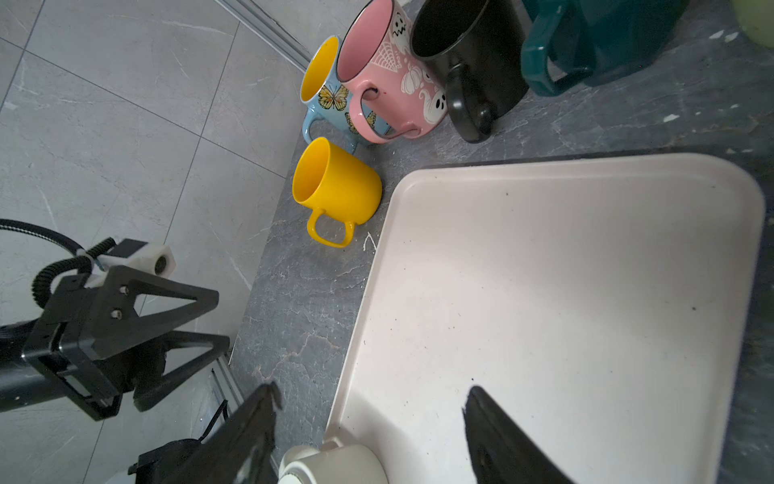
Q1. Once the image is turned upside down by a half-turn rotation, is the blue butterfly mug at <326, 98> on the right or left of the green mug at <600, 39>?
A1. Right.

Q2. Does the right half of the photo contain more or less of the green mug at <600, 39> than the left half?
A2. More.

Q3. If the camera may only move in a straight line, which of the green mug at <600, 39> or the yellow mug at <337, 185> is the shorter trip to bump?
A3. The green mug.

Q4. If the camera moved only as far as the green mug at <600, 39> is away, would it still fall short of the blue butterfly mug at <326, 98>?
A4. Yes.

Q5. If you crop this photo a little at a time from the top edge, which of the yellow mug at <337, 185> or the blue butterfly mug at <326, 98> gets cut off first?
A5. The blue butterfly mug.

